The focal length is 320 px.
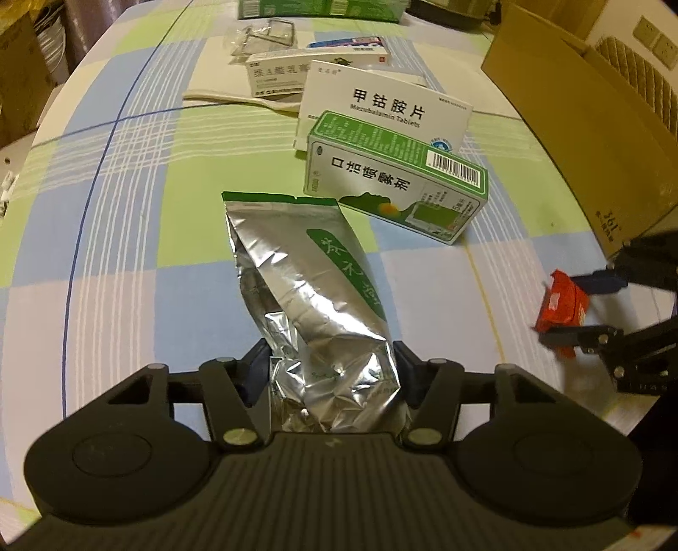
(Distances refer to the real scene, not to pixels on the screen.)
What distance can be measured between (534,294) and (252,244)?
0.690ft

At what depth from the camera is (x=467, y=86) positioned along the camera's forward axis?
1.093ft

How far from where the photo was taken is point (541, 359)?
0.190 meters

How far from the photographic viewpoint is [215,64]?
0.923ft

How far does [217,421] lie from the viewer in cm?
6.6

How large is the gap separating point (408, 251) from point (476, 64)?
1.268ft

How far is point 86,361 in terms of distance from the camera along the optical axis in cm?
14.6

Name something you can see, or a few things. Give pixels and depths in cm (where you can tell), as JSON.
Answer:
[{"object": "green medicine box", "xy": [393, 177], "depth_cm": 18.2}, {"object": "white spoon-like handle", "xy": [236, 99], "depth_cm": 25.3}, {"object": "silver foil pouch", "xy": [312, 296], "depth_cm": 12.7}, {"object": "white medicine box", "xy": [382, 109], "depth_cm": 19.9}, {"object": "cardboard box", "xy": [593, 118]}]

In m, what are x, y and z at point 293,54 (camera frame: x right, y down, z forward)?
(-0.035, -0.187, 0.226)

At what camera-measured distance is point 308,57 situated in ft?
0.741

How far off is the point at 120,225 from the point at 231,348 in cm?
12.4

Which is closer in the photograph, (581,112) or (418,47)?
(581,112)

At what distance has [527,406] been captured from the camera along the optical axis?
0.064 meters

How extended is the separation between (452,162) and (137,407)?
7.75 inches

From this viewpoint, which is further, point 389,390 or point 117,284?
point 117,284

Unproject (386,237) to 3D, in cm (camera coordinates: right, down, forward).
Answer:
(3.6, -2.3, 21.3)

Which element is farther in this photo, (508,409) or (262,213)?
(262,213)

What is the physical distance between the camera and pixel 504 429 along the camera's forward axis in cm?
5.7
